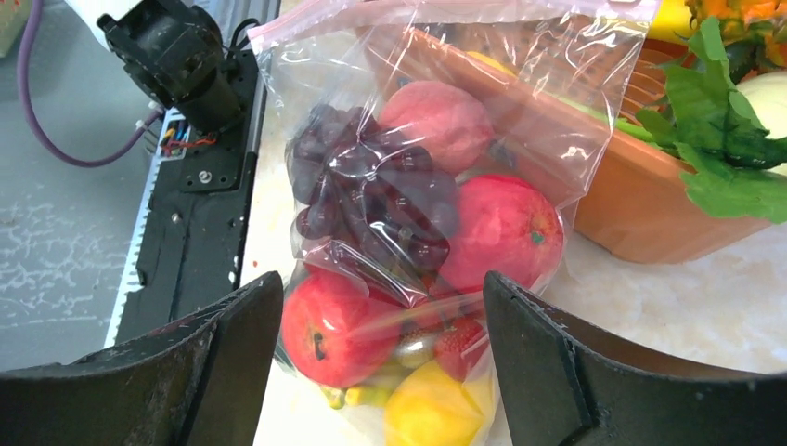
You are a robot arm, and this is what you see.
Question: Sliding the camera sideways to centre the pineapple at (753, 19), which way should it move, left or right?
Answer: right

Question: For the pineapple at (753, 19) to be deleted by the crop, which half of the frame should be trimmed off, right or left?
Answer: right

